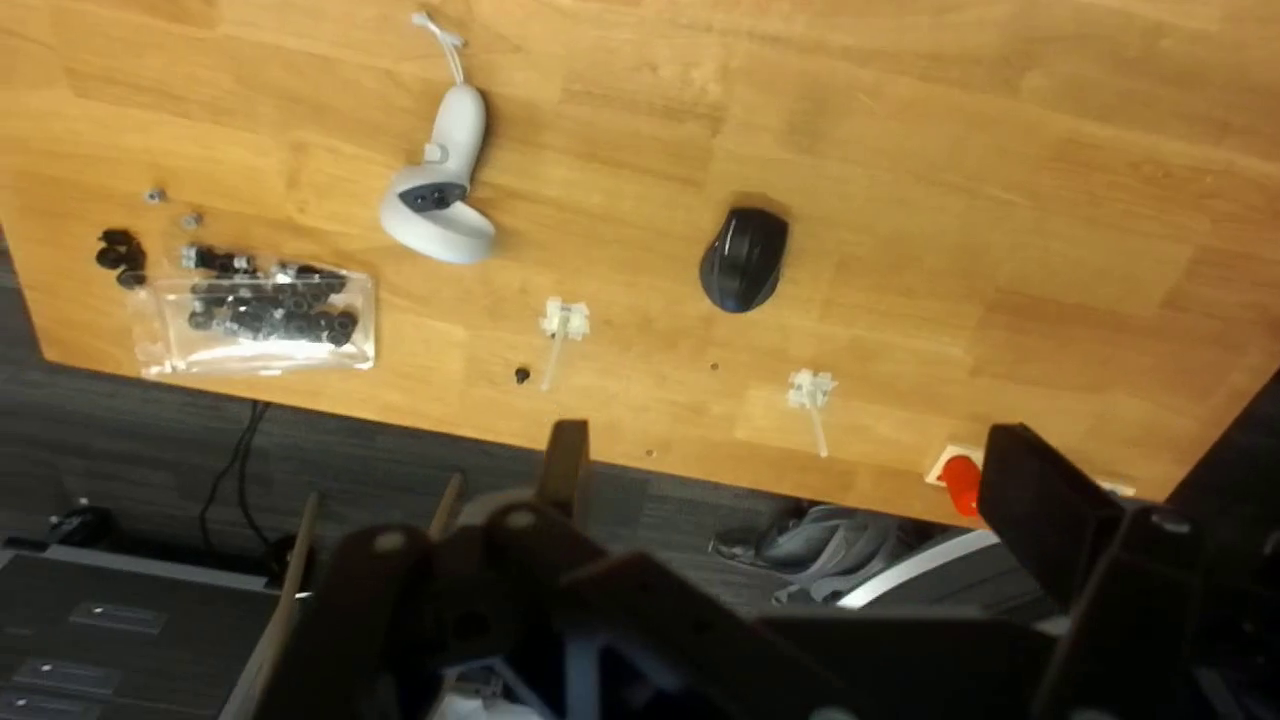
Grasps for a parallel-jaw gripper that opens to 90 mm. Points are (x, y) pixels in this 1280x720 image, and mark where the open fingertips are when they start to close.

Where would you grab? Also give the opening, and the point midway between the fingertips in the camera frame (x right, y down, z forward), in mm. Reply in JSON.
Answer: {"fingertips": [[698, 251], [791, 265]], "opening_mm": 85, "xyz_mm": [92, -94, 656]}

